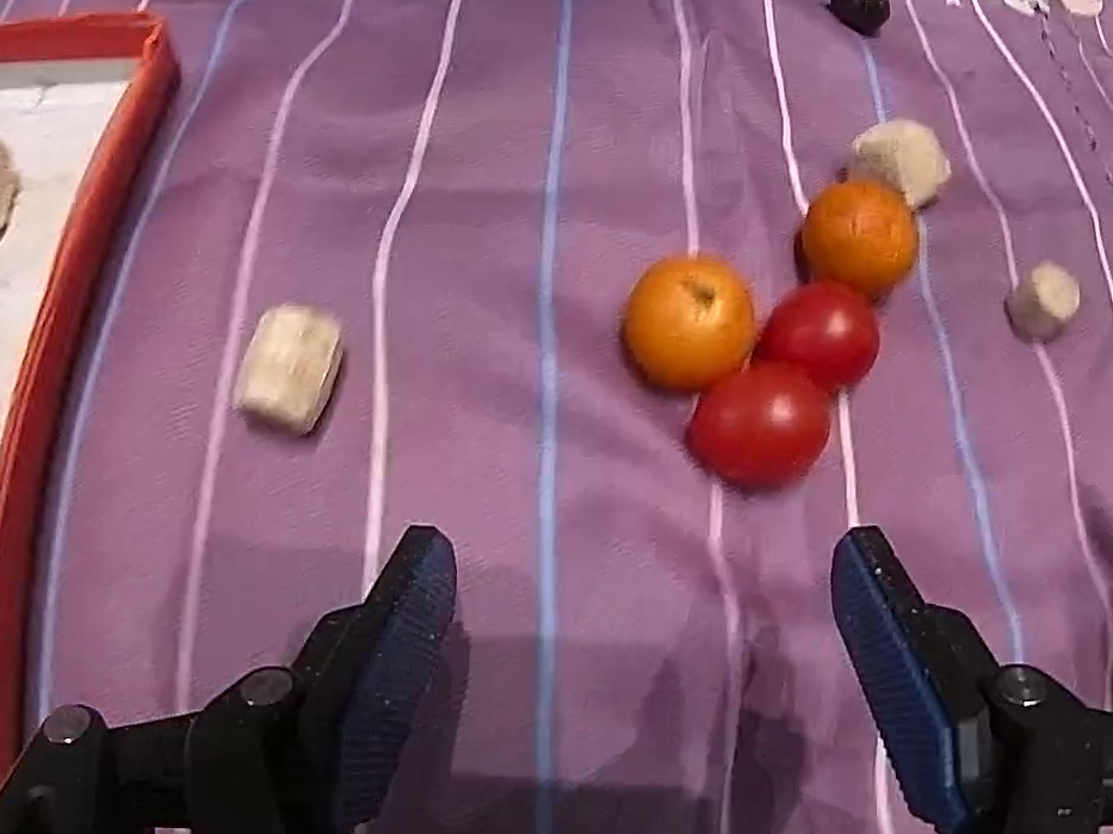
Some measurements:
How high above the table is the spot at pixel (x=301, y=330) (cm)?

Its height is 1.8 cm.

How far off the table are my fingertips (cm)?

The tips are 4.4 cm up.

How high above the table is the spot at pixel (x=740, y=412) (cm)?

It's 2.0 cm up.

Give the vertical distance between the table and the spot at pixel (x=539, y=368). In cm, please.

It's 0.0 cm up.

